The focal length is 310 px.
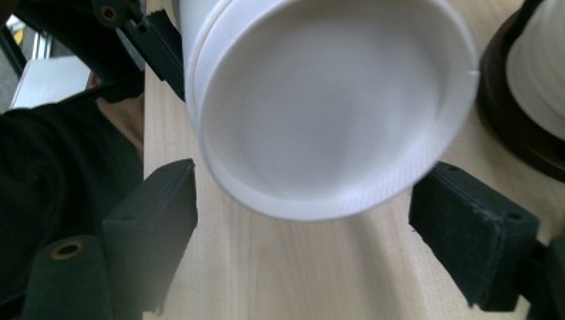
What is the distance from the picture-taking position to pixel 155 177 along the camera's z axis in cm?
8.5

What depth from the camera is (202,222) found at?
174 mm

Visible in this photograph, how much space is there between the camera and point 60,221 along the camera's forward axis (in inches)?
8.15

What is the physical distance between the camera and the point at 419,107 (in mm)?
62

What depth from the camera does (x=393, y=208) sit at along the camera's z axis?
0.515 feet

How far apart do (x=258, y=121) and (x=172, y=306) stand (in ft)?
0.473

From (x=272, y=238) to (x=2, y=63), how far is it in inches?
56.39

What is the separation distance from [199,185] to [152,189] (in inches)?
4.13

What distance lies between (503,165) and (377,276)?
8.2cm

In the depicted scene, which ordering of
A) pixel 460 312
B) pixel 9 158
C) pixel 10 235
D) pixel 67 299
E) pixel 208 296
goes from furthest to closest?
pixel 9 158 > pixel 10 235 > pixel 208 296 > pixel 460 312 > pixel 67 299

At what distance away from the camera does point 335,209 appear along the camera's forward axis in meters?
0.079

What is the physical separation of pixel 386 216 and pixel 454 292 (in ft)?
0.143

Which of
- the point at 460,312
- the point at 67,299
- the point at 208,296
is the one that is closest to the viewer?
the point at 67,299

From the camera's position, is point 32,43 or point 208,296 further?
point 32,43

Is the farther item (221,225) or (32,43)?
(32,43)

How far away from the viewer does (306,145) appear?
0.212ft

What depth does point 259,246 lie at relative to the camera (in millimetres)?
164

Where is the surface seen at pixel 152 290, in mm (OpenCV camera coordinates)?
(-30, 30, 71)

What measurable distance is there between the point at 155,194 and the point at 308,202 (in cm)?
3.8

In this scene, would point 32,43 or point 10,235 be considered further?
point 32,43

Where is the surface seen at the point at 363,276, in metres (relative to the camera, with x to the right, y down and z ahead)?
(0.039, 0.056, 0.150)

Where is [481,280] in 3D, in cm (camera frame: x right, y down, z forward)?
(4.9, 3.0, 7.7)

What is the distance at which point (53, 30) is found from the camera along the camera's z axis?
0.357 meters
